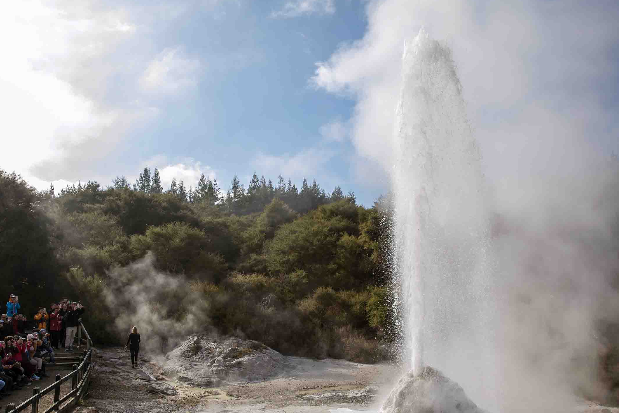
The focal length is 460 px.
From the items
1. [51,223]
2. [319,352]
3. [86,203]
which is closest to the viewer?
[319,352]

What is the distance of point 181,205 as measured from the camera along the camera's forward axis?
4291cm

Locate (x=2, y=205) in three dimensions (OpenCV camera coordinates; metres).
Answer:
(-16.11, -0.03, 23.59)

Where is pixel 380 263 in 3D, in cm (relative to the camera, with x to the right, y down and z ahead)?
(454, 371, 3004)

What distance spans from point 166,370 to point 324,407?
8.03 metres

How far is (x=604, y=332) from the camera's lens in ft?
59.8

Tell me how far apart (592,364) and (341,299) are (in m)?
12.1

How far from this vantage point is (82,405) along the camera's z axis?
10759 mm

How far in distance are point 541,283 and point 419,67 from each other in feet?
40.8

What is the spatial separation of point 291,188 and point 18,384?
60.3 metres

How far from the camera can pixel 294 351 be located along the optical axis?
21566 mm

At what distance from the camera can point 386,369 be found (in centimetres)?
1884

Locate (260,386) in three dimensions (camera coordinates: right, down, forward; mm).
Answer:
(-1708, 6243, 15784)

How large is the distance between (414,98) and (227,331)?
1459cm

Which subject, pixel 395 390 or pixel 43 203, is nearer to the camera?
pixel 395 390

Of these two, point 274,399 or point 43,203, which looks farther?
point 43,203

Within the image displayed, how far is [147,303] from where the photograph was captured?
23000 millimetres

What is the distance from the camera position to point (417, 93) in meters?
12.3

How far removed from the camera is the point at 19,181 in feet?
81.6

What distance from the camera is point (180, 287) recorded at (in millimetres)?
24738

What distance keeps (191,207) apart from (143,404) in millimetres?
33804

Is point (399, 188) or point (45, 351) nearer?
point (399, 188)

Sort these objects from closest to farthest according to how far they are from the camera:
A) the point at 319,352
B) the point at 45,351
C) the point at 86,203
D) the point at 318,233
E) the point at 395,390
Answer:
the point at 395,390 < the point at 45,351 < the point at 319,352 < the point at 318,233 < the point at 86,203
